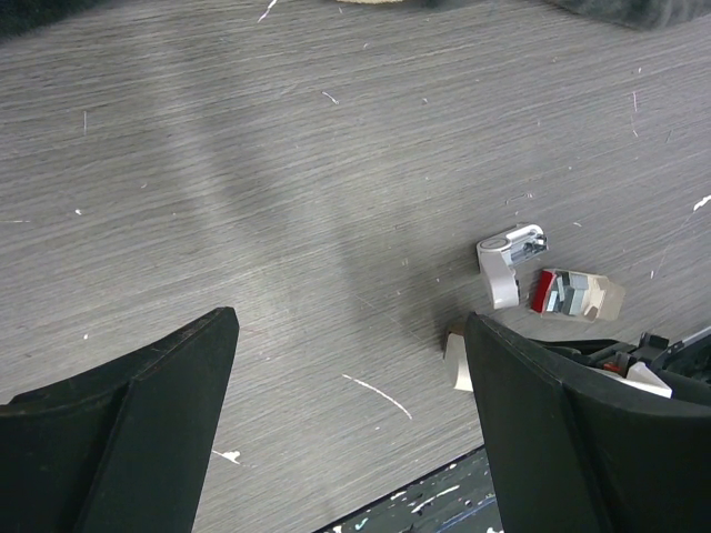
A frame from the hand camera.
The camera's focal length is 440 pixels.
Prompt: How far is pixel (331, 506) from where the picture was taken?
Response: 0.350 m.

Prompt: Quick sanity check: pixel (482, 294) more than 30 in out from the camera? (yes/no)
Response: No.

